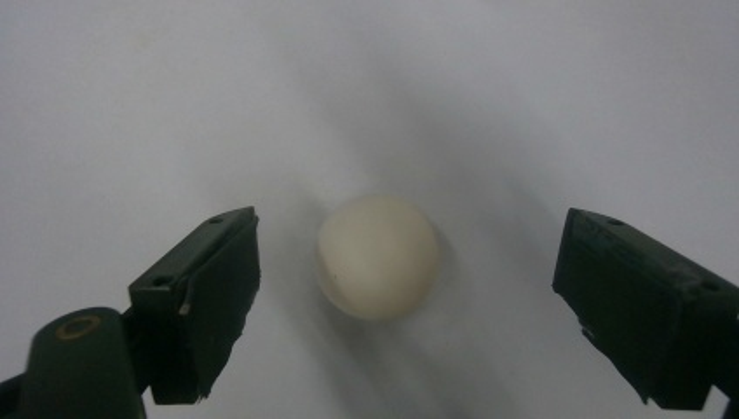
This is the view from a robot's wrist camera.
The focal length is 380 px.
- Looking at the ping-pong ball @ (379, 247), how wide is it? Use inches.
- about 1.4 in
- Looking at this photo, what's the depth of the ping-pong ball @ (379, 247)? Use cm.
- about 10.7 cm
